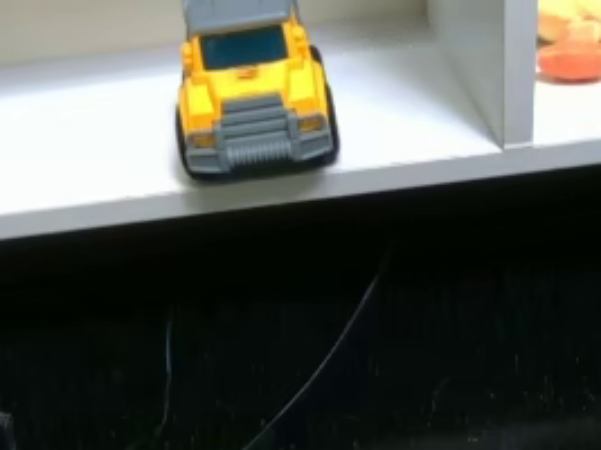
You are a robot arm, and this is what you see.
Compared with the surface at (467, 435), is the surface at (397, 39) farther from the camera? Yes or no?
Yes
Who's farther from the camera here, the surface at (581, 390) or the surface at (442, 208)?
The surface at (442, 208)
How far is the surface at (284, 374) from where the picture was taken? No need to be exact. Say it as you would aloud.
Thirty-four centimetres
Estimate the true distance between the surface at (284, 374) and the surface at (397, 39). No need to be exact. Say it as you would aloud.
Twenty centimetres
